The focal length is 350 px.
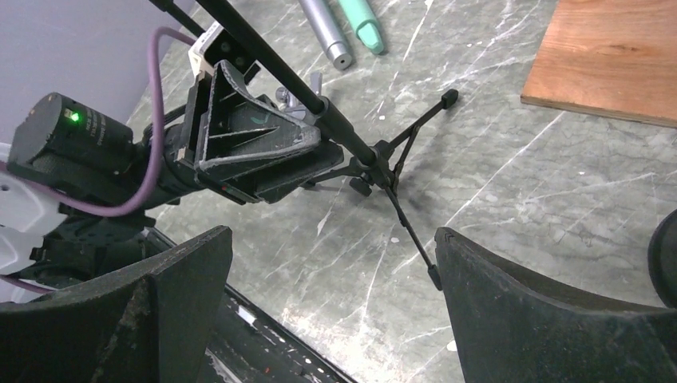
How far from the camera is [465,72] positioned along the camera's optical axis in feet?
1.21

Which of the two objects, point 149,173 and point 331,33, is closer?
point 149,173

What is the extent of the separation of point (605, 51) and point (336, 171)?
266 millimetres

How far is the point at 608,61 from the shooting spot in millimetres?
296

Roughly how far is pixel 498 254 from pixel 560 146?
0.360 ft

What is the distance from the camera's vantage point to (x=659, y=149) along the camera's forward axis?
0.27m

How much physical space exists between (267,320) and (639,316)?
14.92 inches

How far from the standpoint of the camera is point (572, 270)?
270mm

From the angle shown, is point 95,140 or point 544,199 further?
point 544,199

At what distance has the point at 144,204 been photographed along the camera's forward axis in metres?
0.30

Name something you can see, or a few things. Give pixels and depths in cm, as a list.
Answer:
- tripod legs [384,171]: 30.7 cm

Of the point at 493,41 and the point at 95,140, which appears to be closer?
the point at 95,140

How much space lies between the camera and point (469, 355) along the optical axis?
10.7 cm

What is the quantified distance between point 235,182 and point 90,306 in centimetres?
18.8

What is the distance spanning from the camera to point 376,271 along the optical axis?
1.123 ft

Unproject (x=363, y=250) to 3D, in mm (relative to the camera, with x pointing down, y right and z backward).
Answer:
(62, 19, -355)

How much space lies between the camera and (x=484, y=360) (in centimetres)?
9.6

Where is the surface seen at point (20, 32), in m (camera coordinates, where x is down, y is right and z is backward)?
(-0.247, -0.508, -0.538)
